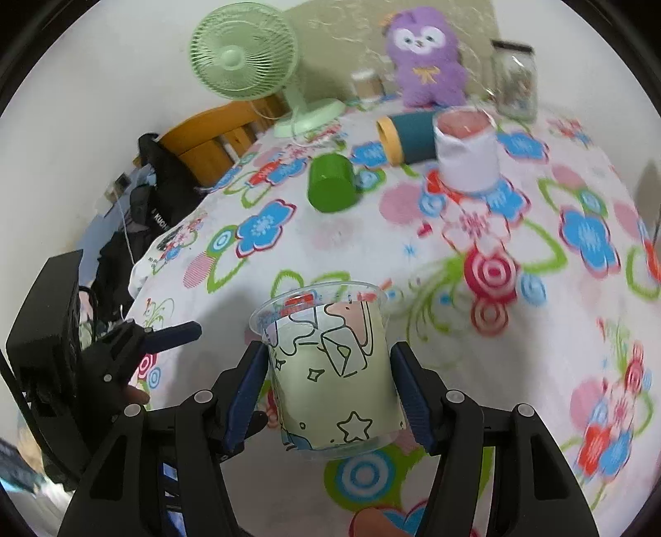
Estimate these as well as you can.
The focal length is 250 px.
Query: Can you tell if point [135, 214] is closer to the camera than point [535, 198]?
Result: Nope
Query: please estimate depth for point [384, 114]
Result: 393 mm
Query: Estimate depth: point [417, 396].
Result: 78 mm
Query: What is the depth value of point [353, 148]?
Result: 344 mm
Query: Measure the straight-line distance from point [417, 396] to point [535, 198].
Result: 248 mm
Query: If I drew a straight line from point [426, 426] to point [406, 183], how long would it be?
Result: 255 mm
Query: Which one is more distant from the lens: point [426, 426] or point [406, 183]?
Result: Point [406, 183]
